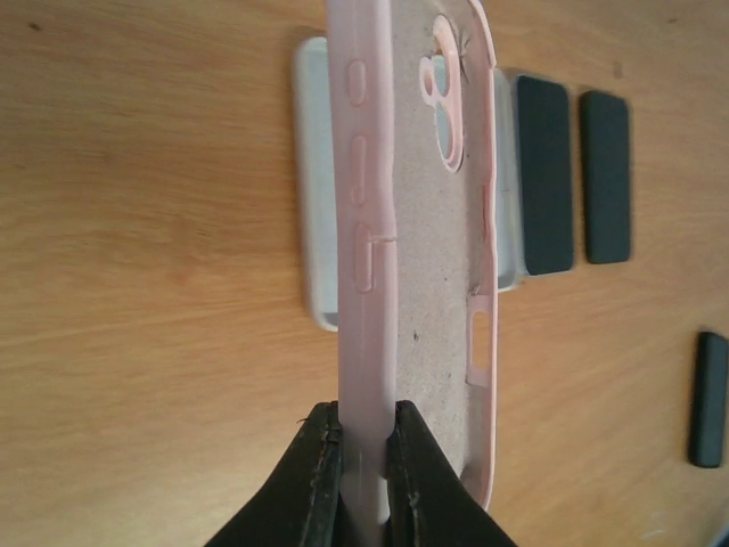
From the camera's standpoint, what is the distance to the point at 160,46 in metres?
0.193

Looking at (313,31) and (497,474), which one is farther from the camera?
(497,474)

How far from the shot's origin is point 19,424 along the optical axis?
0.165 meters

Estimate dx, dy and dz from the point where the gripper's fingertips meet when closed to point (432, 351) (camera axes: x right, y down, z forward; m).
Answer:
(0.018, -0.012, 0.024)

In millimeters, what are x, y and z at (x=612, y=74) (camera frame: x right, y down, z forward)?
(229, -178, 403)

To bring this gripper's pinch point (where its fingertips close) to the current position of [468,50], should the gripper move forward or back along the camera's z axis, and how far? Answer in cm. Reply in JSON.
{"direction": "forward", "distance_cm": 2.6}

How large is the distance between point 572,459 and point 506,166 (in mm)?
246

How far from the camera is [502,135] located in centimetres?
30.7

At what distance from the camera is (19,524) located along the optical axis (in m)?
0.165

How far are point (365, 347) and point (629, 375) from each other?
43.6 centimetres

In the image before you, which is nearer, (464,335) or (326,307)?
(464,335)

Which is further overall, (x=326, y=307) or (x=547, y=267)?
(x=547, y=267)

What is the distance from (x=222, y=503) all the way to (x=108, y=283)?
0.371 feet

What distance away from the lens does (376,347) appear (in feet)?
0.244

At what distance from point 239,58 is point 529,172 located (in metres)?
0.214

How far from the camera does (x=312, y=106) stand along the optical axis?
229 mm

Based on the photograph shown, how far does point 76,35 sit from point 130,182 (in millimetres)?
60

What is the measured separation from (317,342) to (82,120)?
144mm

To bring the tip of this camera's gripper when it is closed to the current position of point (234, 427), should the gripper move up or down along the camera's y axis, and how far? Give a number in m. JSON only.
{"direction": "down", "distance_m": 0.041}

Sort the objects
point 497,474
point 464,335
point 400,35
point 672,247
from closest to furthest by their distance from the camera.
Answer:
point 400,35, point 464,335, point 497,474, point 672,247

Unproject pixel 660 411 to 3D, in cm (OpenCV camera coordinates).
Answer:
(30.8, 14.6, 45.4)

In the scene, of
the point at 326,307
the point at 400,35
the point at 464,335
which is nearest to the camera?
the point at 400,35

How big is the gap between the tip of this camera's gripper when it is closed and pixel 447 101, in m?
0.083

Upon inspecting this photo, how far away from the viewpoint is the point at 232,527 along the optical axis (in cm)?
5.3

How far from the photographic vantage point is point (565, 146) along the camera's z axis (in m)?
0.348

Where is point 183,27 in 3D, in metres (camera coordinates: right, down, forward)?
(-0.079, -0.109, 0.198)

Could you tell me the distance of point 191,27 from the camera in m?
0.200
